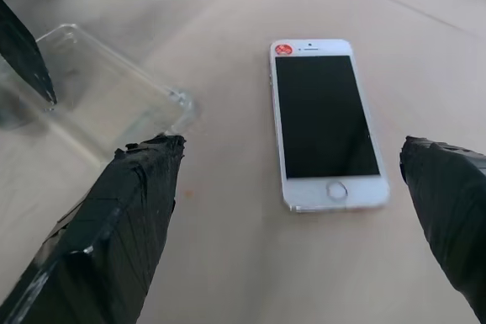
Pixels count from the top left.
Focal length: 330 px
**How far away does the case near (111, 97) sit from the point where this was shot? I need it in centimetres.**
20.4

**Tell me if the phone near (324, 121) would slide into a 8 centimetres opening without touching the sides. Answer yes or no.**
yes

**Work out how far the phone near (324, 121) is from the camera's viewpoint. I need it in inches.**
7.5

